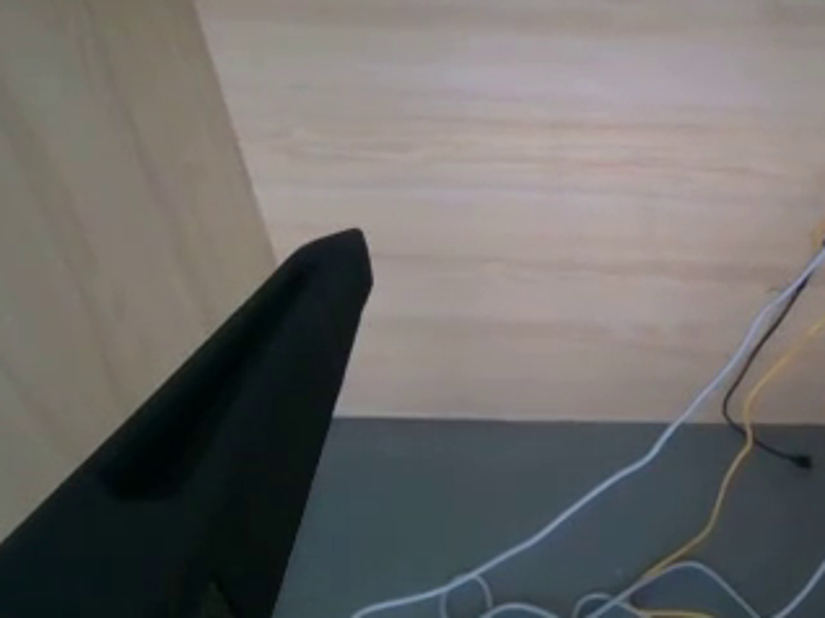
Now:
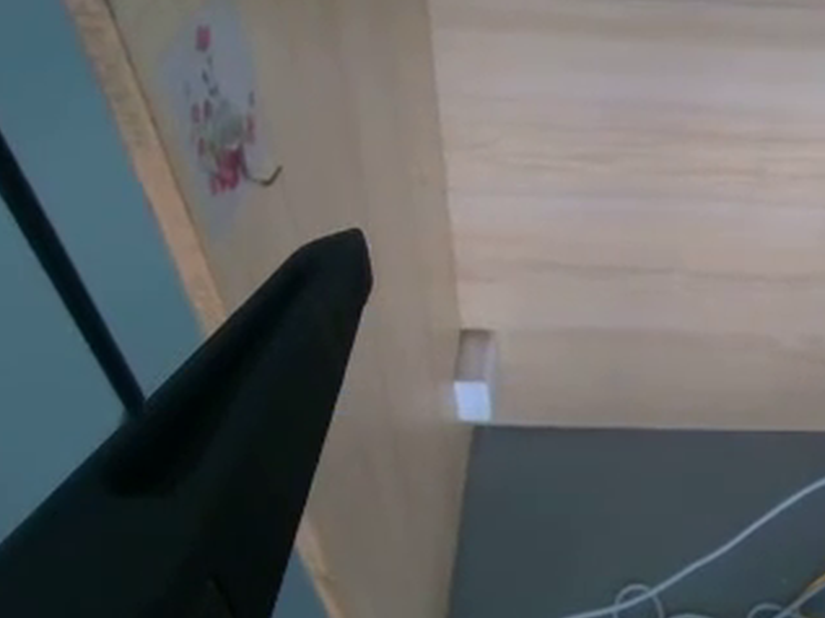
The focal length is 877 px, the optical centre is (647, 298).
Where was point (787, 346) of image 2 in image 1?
[623, 335]
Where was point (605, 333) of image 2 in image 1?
[439, 321]
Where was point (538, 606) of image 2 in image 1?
[368, 588]
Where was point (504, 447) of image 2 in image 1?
[358, 434]
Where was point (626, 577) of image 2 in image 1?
[460, 562]
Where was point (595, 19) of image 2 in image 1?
[353, 6]
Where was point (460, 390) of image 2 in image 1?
hidden
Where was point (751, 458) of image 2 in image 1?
[602, 448]
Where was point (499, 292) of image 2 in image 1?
hidden
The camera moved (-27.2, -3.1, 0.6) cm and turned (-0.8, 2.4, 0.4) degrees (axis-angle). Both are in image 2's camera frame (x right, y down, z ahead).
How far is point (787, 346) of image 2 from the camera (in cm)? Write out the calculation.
Same point in image 1: (623, 335)
Lens distortion: small
With the camera's turn undone = (623, 335) rotated by (0.8, -2.4, -0.4) degrees = (586, 323)
Shift in x = 586 - 787 = -201 px
Pixels from centre = 586 - 647 = -61 px
Depth = (focal length · move right - pixels from centre · move ahead) / shift = (877 · (-27.2) - (-61) · 0.6) / (-201) = (-23854.4 - (-36.6)) / (-201) = -23817.8 / (-201) = 118.5 cm
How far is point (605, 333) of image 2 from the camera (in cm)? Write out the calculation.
Same point in image 1: (439, 321)
Lens distortion: small
With the camera's turn undone = (439, 321) rotated by (0.8, -2.4, -0.4) degrees = (400, 311)
Shift in x = 400 - 605 = -205 px
Pixels from centre = 400 - 647 = -247 px
Depth = (focal length · move right - pixels from centre · move ahead) / shift = (877 · (-27.2) - (-247) · 0.6) / (-205) = (-23854.4 - (-148.2)) / (-205) = -23706.2 / (-205) = 115.6 cm
